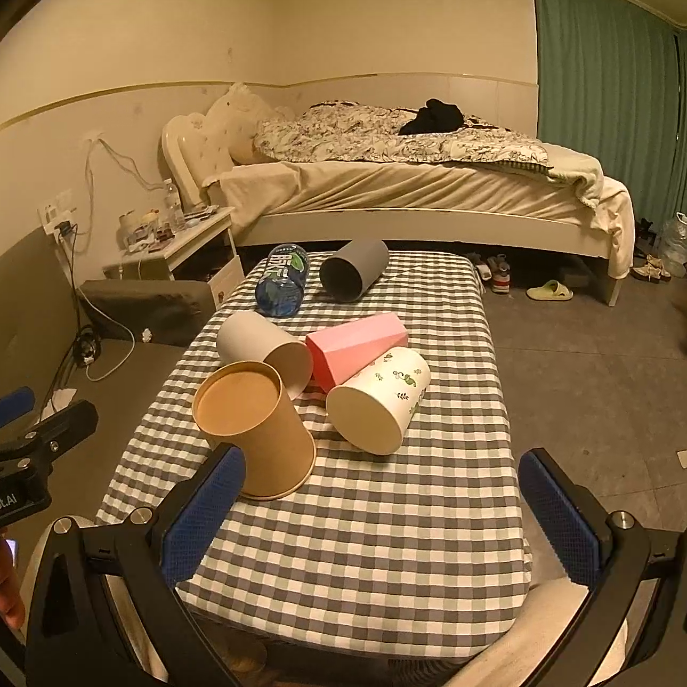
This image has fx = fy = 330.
**Question:** Would a left-to-right scan of this photo reach the grey-white cup located at [266, 343] before the white leaf-print cup located at [381, 398]?
**Answer:** yes

**Question:** A robot must accept the correct claim about distance to the camera. Which does it accept: the dark grey cup located at [354, 268] is nearer or the white leaf-print cup located at [381, 398] is nearer?
**Answer:** the white leaf-print cup is nearer

**Question:** Is it wrong to say the white leaf-print cup located at [381, 398] isn't to the left of the grey-white cup located at [266, 343]?
**Answer:** no

